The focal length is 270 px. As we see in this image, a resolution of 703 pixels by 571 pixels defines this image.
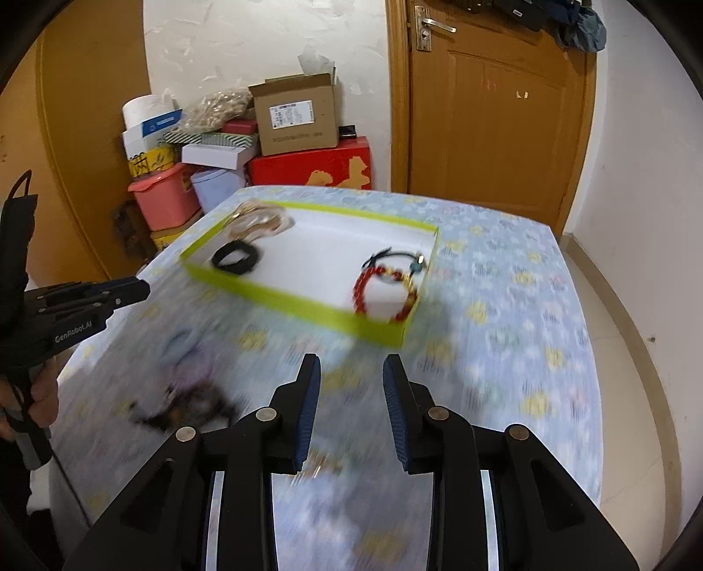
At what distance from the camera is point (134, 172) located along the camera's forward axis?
2.092ft

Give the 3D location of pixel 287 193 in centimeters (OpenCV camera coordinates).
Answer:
(-11.2, -18.1, 45.3)

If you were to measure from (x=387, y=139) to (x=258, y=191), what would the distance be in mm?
617

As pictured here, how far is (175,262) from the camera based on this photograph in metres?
0.333

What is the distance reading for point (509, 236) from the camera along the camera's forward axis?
32.6 cm

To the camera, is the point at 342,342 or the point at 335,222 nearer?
the point at 342,342

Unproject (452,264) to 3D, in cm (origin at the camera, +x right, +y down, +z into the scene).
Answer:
(11.6, -3.5, 29.0)

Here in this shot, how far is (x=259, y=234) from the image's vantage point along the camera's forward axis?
34.1 centimetres

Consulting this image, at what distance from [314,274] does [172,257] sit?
0.242 meters

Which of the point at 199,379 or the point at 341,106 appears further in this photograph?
the point at 341,106

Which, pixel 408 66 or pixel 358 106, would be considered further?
pixel 358 106

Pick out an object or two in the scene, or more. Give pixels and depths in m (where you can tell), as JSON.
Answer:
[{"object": "red bead bracelet", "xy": [387, 289]}, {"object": "tiled floor", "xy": [614, 359]}, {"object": "lime-green tray", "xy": [286, 299], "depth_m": 0.229}, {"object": "black band", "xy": [234, 259]}, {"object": "black cord bracelet", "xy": [395, 259]}]

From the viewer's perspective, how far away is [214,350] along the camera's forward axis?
22.4 cm

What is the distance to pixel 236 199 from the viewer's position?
0.467 m

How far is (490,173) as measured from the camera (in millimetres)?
888

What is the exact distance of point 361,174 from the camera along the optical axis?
81.3cm

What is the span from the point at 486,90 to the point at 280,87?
27.16 inches

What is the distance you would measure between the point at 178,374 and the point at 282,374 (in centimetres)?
10.4
